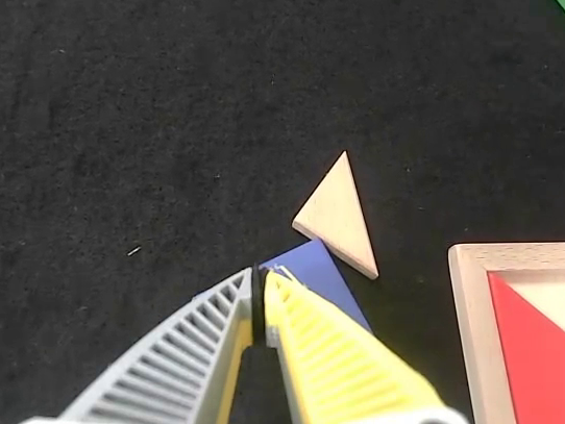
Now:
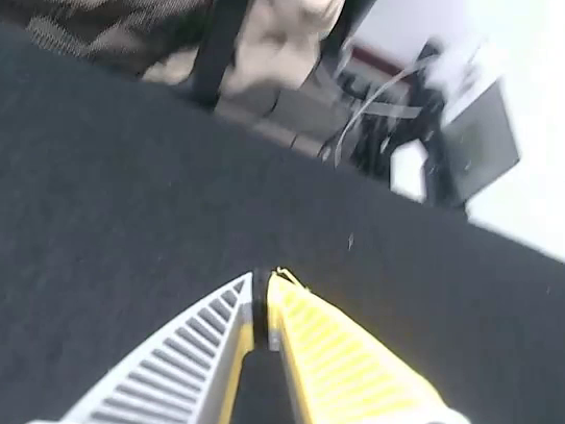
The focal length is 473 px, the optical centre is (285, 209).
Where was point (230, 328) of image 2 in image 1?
on the gripper
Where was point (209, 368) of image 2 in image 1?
on the gripper
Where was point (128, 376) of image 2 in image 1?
on the gripper
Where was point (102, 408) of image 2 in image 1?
on the gripper
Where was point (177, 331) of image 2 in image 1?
on the gripper
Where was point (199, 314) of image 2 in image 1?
on the gripper
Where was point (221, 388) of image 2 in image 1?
on the gripper
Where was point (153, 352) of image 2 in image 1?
on the gripper
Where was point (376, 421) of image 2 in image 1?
on the gripper
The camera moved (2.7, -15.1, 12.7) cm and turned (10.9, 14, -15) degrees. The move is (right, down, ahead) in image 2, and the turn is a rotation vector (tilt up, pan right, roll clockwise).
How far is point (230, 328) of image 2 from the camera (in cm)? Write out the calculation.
Same point in image 1: it moves with the camera, so can't triangulate
Depth ≈ 10.5 cm
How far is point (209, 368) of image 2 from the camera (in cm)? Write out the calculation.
Same point in image 1: it moves with the camera, so can't triangulate
Depth ≈ 9.3 cm
